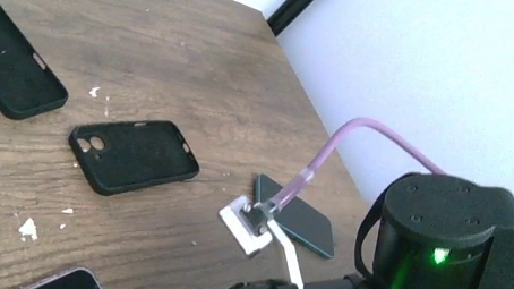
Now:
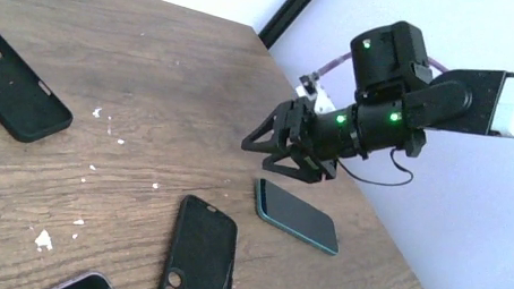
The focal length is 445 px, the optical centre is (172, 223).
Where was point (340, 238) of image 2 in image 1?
[336, 241]
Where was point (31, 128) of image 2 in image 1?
[22, 104]
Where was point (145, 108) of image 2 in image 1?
[146, 90]
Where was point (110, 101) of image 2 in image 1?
[109, 80]
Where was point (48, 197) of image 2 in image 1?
[36, 182]
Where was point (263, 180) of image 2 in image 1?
[262, 176]
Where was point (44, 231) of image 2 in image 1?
[30, 219]
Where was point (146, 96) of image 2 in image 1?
[148, 78]
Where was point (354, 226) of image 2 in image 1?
[351, 228]
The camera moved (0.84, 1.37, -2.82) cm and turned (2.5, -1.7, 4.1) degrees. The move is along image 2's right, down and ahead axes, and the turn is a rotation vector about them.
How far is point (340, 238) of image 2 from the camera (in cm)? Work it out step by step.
Same point in image 1: (336, 241)
Lens distortion: small
Without the rotation = (336, 241) rotated by (-2.5, 1.7, -4.1) degrees = (353, 248)
Disparity in x = 353 - 340 = 13 px
Pixels from centre = 353 - 172 = 181 px
Depth = (focal length * move right - pixels from centre * move ahead) / disparity = (445 * 0.84 - 181 * (-2.82)) / 13 = (373.8 - (-510.42)) / 13 = 884.22 / 13 = 68.0 cm
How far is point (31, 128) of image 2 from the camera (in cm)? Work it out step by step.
Same point in image 1: (22, 104)
Lens distortion: small
Without the rotation = (22, 104) rotated by (-2.5, 1.7, -4.1) degrees = (31, 136)
Disparity in y = 136 - 128 = 8 px, too small to triangulate
Estimated depth: about 44.6 cm
